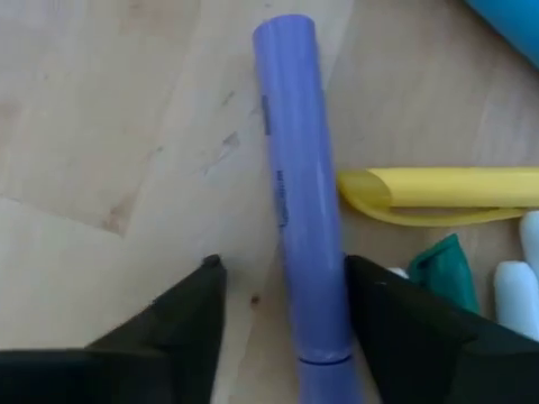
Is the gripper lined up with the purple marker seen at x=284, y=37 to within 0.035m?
no

